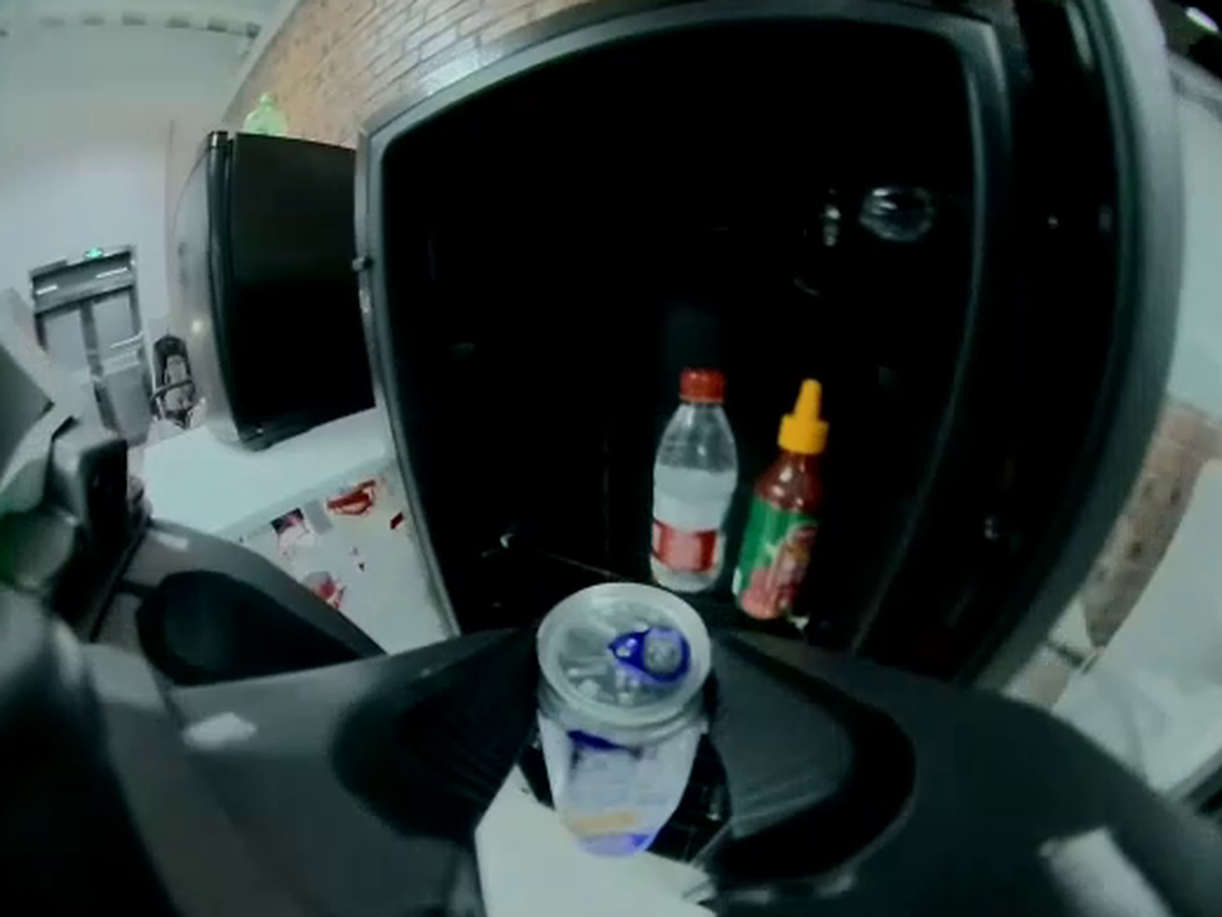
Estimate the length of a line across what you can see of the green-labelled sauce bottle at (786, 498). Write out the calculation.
Physical span: about 4.6 cm
Opposite edges: (752, 491), (818, 506)
Span in the image = sqrt((818 - 752)^2 + (506 - 491)^2) = 68 px
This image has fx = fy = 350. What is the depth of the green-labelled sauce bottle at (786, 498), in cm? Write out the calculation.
Distance = focal length * physical span / span in the image = 350 * 4.6 / 68 = 23.7 cm
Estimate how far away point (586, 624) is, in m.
0.101
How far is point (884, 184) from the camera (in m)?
0.112
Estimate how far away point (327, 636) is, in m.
0.094
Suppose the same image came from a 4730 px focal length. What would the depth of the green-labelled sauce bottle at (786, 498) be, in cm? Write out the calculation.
Distance = focal length * physical span / span in the image = 4730 * 4.6 / 68 = 320.0 cm
